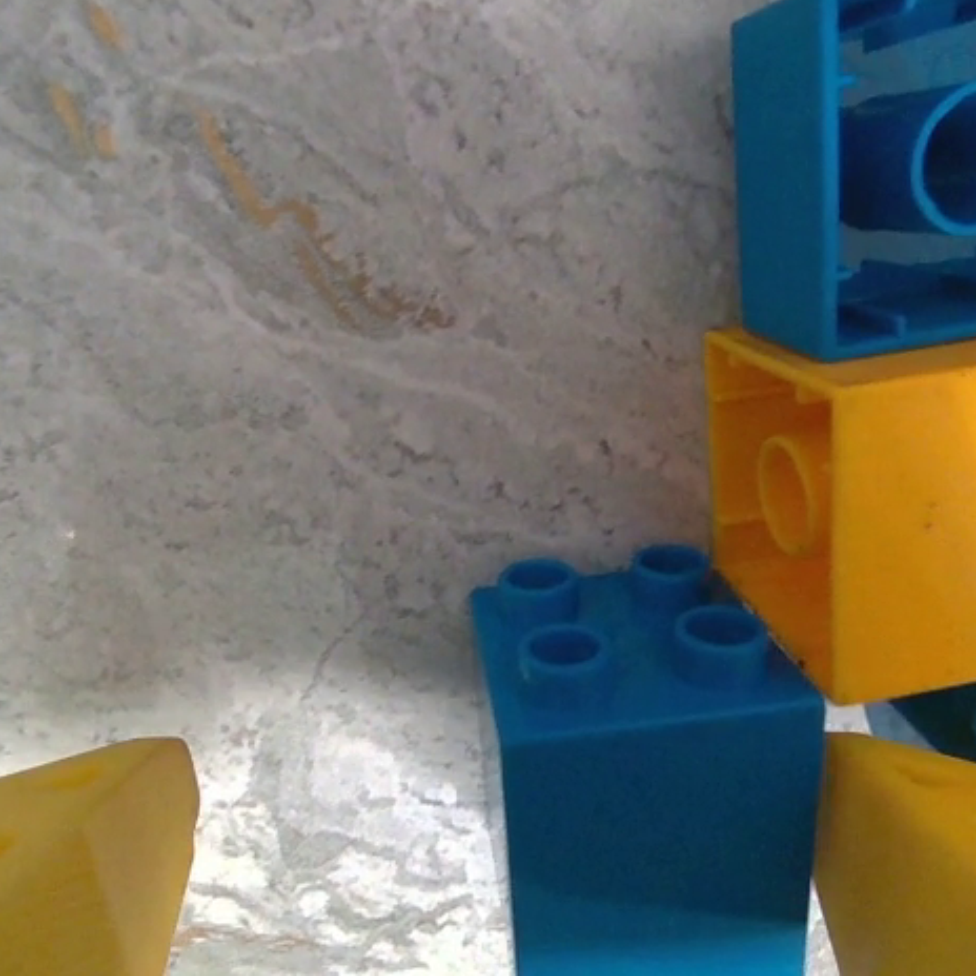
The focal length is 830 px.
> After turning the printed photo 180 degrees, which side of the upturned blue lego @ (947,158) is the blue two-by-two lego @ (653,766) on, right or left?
right
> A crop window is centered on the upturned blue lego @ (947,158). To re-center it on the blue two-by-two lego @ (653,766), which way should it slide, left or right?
left
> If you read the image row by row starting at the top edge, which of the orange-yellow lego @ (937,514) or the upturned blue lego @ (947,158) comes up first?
the upturned blue lego
